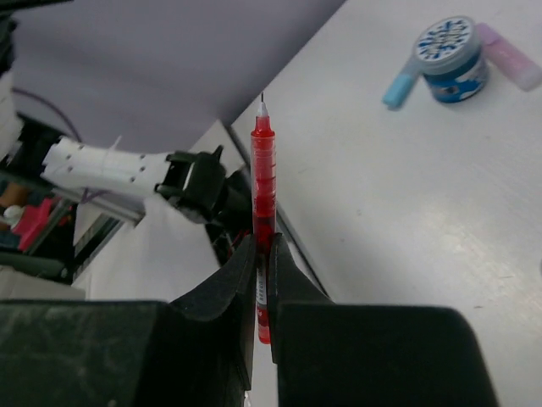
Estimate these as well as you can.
The estimated depth of the blue-white lidded tub seen at 450,52 from the camera is thirty-four centimetres.
Between the red pen seen at 262,182 and point 151,91, the object deeper in the scene is point 151,91.
Weighing point 203,255 against the light blue tube seen at 396,90 for camera distance, the nearer is the light blue tube seen at 396,90.
Out of point 295,276 and the pink tube seen at 508,64, the one further from the camera is the pink tube seen at 508,64.
